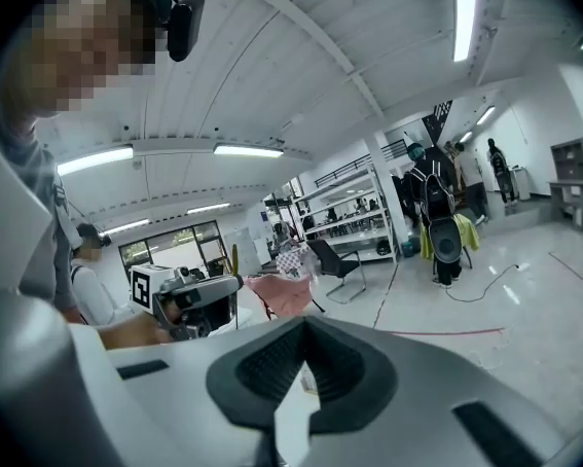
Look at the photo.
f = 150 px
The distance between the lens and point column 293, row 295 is 1.58 meters.
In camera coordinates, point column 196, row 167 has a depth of 2.43 meters.
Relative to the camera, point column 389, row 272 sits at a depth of 2.12 meters.
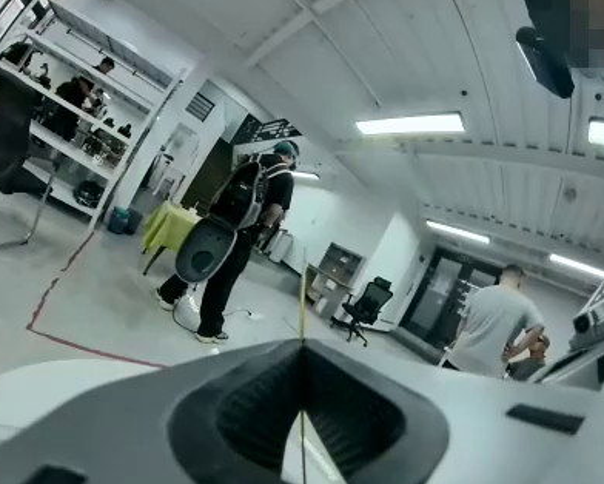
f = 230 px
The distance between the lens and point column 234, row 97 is 6.62 meters.
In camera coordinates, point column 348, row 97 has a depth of 2.48 meters.
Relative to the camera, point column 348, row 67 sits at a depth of 2.00 meters.
